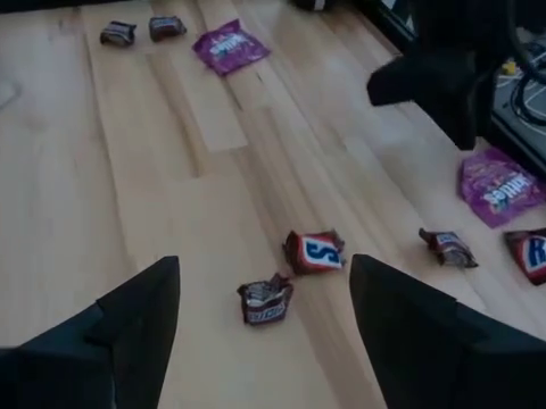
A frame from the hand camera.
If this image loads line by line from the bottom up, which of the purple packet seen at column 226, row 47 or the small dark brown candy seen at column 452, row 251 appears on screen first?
the small dark brown candy
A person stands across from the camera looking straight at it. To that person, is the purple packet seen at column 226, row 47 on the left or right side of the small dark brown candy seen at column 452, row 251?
right
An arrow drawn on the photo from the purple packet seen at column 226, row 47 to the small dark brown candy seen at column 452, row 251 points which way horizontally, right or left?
right
